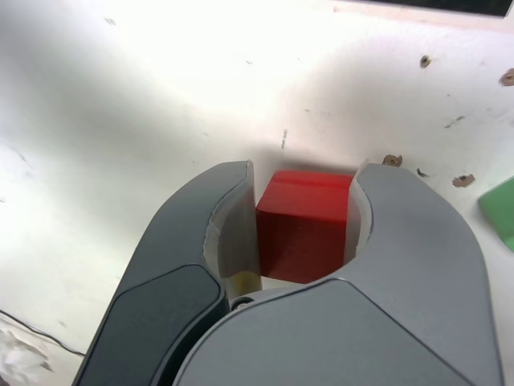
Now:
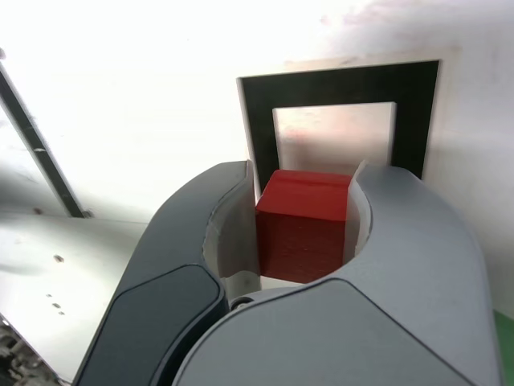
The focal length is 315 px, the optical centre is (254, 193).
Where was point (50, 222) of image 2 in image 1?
out of view
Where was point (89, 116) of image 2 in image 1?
out of view
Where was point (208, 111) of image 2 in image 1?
out of view
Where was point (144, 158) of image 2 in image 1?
out of view
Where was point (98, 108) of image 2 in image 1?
out of view
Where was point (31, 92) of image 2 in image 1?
out of view
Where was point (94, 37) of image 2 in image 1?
out of view
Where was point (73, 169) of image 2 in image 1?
out of view
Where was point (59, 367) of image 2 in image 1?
out of view
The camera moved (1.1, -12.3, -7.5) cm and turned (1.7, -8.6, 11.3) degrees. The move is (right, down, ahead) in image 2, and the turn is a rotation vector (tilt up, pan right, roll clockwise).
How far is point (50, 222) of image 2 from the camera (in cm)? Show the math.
Match in image 1: out of view, so can't triangulate
Estimated depth ≈ 30.4 cm
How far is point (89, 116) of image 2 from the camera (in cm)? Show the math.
Match in image 1: out of view, so can't triangulate
Estimated depth ≈ 21.5 cm
